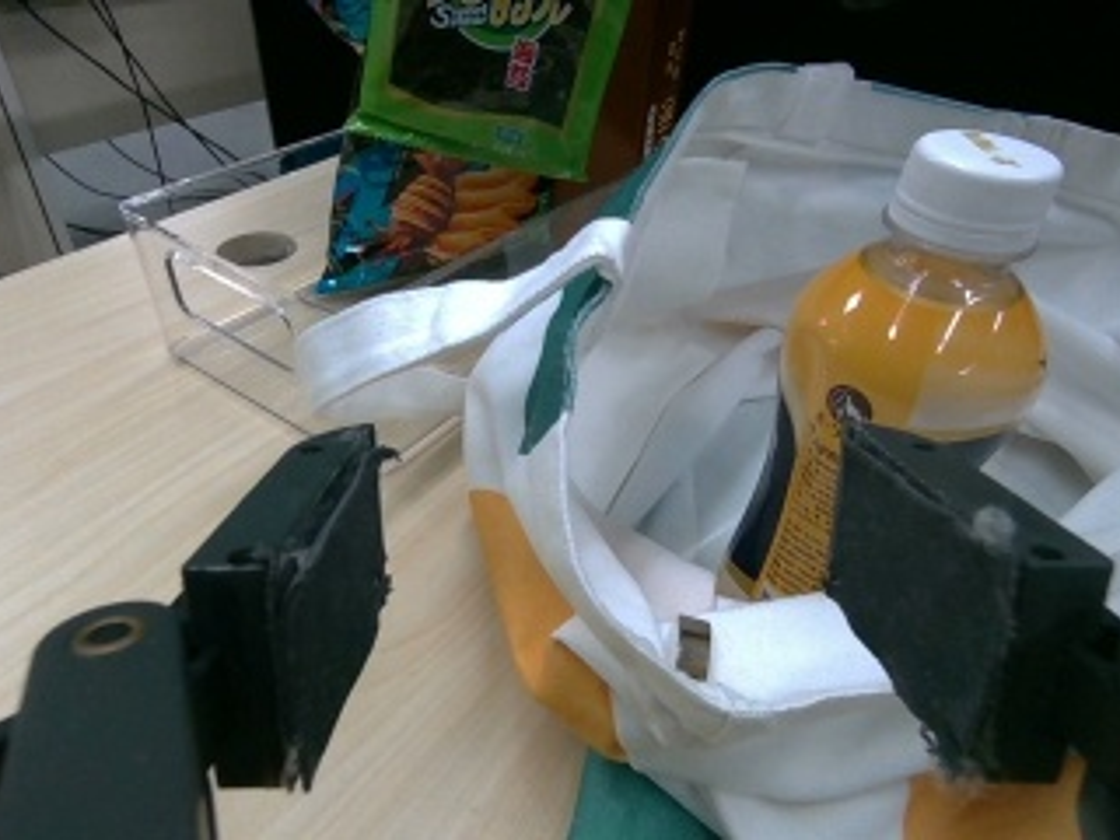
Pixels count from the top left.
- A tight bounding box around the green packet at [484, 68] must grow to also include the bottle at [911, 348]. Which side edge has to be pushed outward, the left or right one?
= right
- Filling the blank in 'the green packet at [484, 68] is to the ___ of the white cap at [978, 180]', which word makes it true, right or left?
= left
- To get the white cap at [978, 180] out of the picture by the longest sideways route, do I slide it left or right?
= left
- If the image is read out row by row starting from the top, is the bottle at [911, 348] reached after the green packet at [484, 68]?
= yes
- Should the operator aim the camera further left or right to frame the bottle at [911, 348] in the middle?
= right
